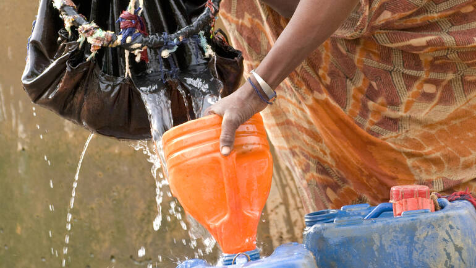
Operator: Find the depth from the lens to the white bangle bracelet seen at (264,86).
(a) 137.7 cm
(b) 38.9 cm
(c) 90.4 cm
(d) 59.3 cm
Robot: (a)
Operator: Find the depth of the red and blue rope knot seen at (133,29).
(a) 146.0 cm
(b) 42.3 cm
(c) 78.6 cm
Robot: (a)
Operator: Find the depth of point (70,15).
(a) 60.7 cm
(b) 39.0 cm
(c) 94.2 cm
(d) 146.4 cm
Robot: (d)
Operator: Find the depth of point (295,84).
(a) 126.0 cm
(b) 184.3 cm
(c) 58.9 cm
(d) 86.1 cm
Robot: (b)
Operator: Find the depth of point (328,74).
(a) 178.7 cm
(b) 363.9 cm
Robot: (a)
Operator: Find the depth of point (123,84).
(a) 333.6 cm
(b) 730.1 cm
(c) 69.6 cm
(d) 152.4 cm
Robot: (d)
